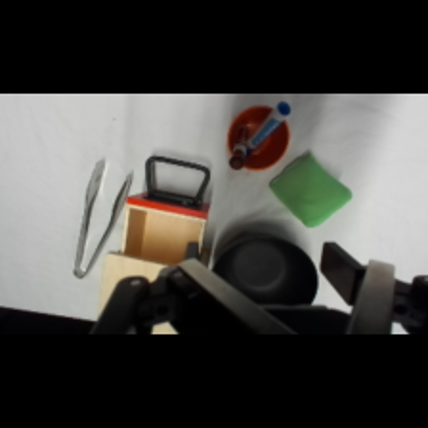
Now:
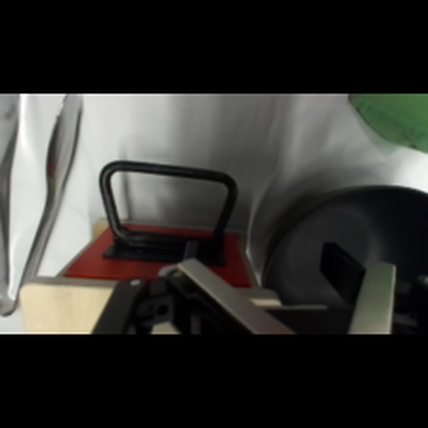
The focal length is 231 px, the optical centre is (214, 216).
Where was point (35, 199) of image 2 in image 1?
[102, 219]
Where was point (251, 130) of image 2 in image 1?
[216, 195]
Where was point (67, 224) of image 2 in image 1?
[117, 233]
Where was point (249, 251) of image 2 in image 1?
[213, 258]
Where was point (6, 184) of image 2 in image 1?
[90, 210]
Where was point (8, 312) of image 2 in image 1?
[81, 276]
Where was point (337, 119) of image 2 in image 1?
[263, 193]
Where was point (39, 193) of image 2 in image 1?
[104, 216]
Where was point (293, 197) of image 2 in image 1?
[238, 232]
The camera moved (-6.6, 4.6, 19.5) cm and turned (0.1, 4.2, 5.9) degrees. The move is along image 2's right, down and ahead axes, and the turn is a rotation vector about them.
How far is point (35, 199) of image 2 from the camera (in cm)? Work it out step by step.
Match in image 1: (102, 219)
Lens distortion: small
With the camera's turn undone = (102, 219) rotated by (-0.1, -4.2, -5.9) degrees = (81, 232)
Shift in x = 81 - 35 = 46 px
Pixels from centre = 81 - 214 = -133 px
Depth = (focal length * move right - pixels from centre * move ahead) / shift = (231 * (-6.6) - (-133) * 19.5) / 46 = (-1524.6 - (-2593.5)) / 46 = 1068.9 / 46 = 23.2 cm
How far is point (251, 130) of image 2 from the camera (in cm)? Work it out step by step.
Match in image 1: (216, 195)
Lens distortion: small
With the camera's turn undone = (216, 195) rotated by (-0.1, -4.2, -5.9) degrees = (197, 196)
Shift in y = 196 - 130 = 66 px
Pixels from centre = 196 - 216 = -20 px
Depth = (focal length * move down - pixels from centre * move ahead) / shift = (231 * 4.6 - (-20) * 19.5) / 66 = (1062.6 - (-390)) / 66 = 1452.6 / 66 = 22.0 cm
